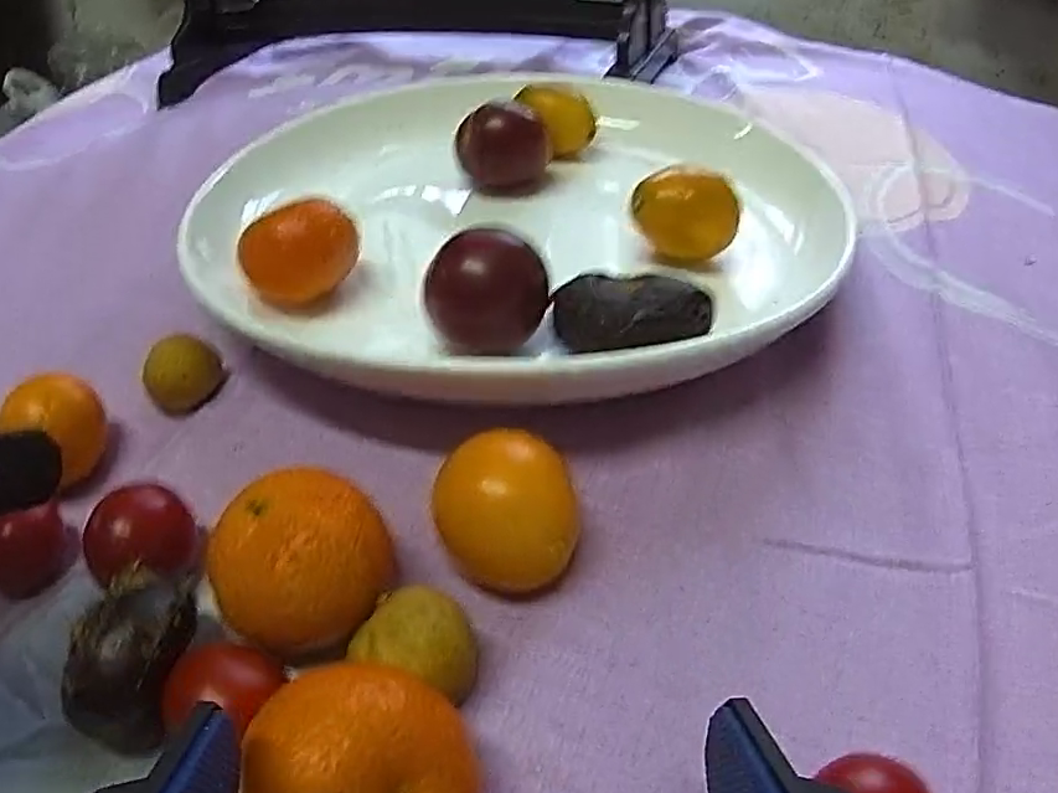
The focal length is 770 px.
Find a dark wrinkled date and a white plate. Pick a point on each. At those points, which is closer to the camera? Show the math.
Dark wrinkled date: pixel (598, 314), depth: about 20.6 cm
White plate: pixel (378, 152), depth: about 34.0 cm
Comparison: 20.6 < 34.0
Answer: dark wrinkled date
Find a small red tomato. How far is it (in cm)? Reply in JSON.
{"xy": [137, 521], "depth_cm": 17.9}
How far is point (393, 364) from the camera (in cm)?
18.9
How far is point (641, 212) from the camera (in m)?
0.253
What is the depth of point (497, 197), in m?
0.310
